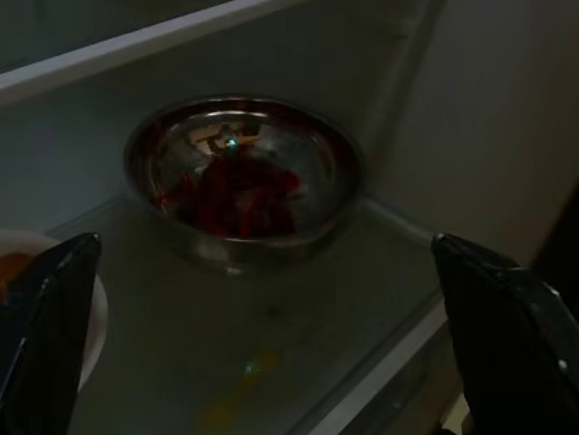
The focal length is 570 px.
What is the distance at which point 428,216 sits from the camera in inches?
19.67

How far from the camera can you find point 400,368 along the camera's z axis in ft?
1.402

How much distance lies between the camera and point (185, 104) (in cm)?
45.3

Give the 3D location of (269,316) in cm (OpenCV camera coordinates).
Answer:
(-1.6, 7.8, 45.9)

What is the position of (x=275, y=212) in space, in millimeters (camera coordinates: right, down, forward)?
(-12, -4, 456)

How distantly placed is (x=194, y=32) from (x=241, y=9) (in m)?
0.027

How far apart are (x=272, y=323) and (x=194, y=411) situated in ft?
0.306

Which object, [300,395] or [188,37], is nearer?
[188,37]

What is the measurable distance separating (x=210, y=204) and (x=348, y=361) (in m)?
0.159

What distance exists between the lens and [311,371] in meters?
0.433

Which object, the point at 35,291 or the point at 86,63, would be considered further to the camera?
the point at 86,63

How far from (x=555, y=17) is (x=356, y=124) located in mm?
176

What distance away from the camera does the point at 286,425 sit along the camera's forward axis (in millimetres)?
402

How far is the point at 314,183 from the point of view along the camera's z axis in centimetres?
46.5

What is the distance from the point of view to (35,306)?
77mm

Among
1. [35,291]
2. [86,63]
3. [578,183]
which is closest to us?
[35,291]

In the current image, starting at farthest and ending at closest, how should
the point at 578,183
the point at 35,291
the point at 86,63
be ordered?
1. the point at 578,183
2. the point at 86,63
3. the point at 35,291

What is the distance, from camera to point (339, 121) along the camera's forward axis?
0.507m

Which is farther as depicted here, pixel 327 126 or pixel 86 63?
pixel 327 126

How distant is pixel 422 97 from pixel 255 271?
18.7 cm

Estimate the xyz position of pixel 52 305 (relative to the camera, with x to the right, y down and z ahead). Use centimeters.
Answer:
(-3.5, 1.3, 8.2)

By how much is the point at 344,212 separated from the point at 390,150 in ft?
0.352

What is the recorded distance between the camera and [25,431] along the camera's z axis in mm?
70
